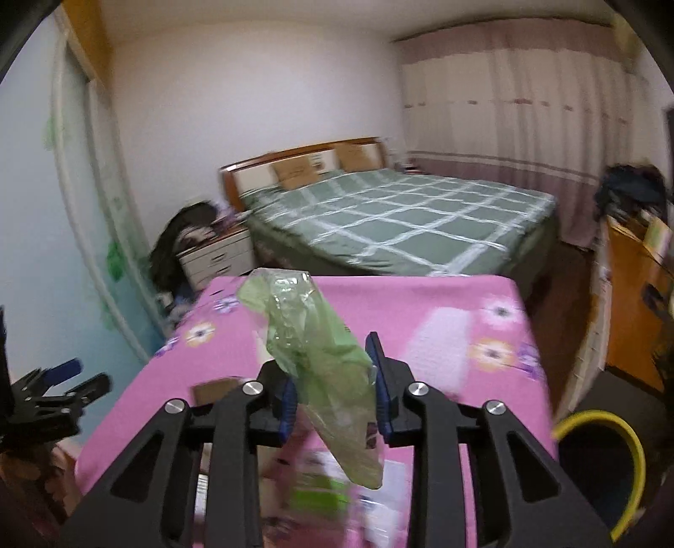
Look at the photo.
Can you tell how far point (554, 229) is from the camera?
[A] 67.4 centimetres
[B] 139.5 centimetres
[B]
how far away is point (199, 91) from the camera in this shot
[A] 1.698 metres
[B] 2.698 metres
[A]
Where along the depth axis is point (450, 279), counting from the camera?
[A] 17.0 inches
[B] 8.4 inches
[A]
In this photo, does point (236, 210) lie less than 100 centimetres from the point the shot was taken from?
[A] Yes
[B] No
[B]
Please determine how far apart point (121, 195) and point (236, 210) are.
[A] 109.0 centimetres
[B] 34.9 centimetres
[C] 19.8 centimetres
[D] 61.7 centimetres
[A]
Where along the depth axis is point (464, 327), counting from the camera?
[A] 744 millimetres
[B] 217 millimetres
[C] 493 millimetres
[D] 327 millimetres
[D]
